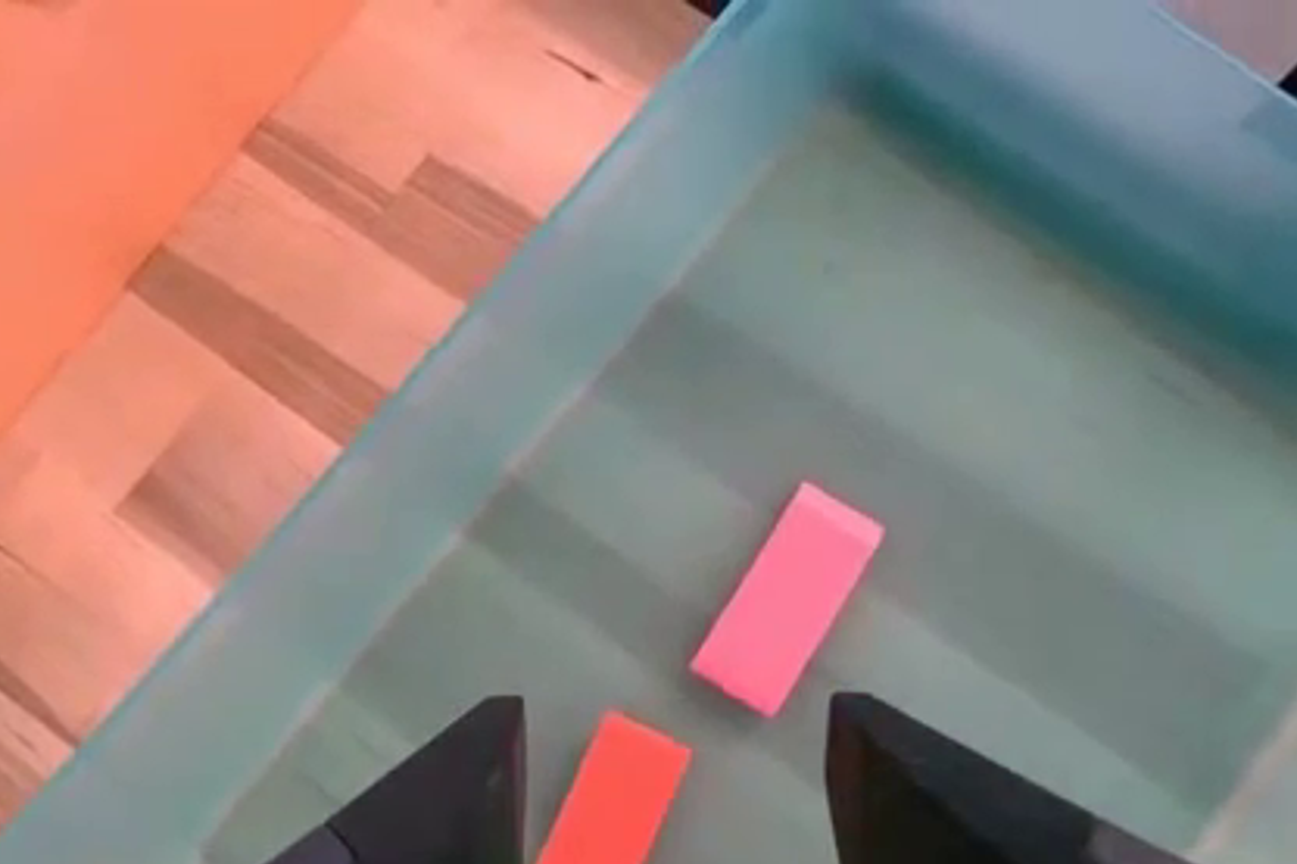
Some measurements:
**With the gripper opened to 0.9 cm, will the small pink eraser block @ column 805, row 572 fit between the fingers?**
No

